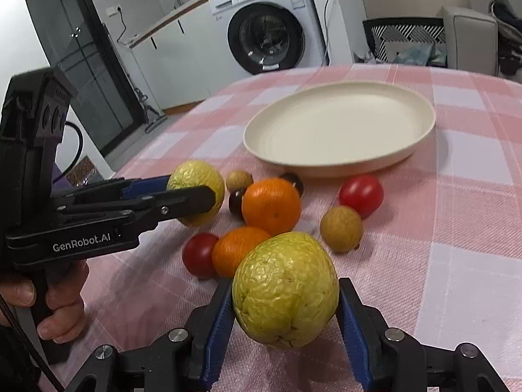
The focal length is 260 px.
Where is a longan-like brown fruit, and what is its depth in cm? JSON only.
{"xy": [342, 228], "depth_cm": 14.7}
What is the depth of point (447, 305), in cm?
11.7
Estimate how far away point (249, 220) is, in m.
0.172
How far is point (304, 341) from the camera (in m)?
0.095
